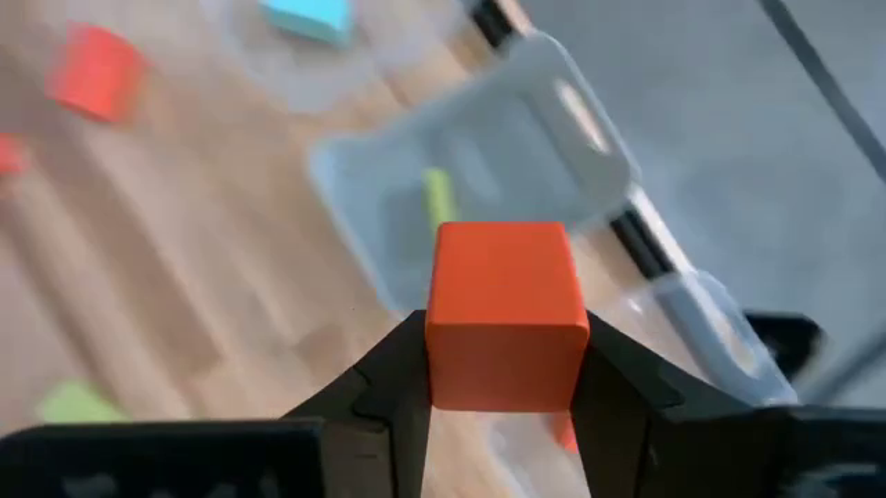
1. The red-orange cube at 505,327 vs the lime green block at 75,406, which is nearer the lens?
red-orange cube
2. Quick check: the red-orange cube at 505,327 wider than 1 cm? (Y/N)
Y
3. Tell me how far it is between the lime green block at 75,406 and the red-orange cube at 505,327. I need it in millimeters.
370
